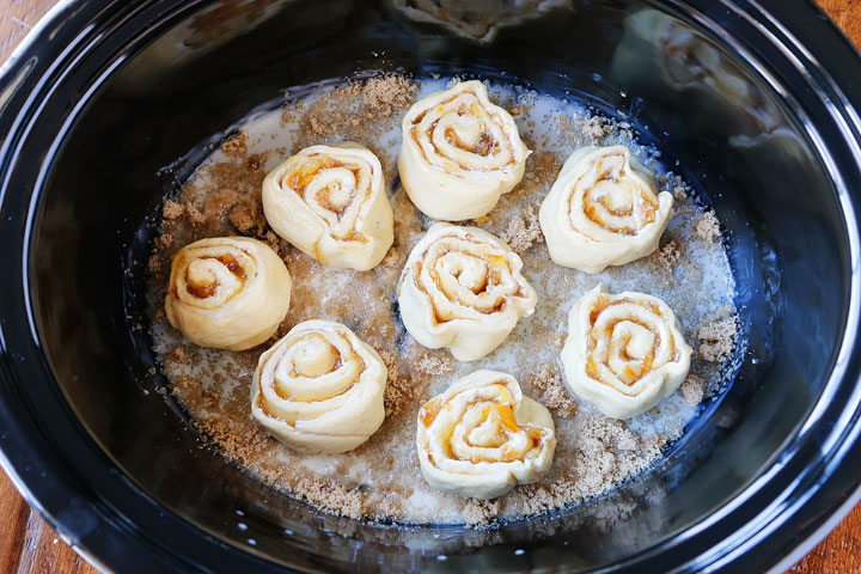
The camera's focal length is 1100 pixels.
Determine whether the spiral swirl of dough at pixel <459, 153> is positioned at a distance of less than 1 m from the camera. True or false?
True
How far is the surface at <73, 203> to the spiral swirl of dough at pixel <459, 153> (metres)?
0.148 m
How far from the camera would you say the surface at <230, 96> is (metres)?
0.445 m
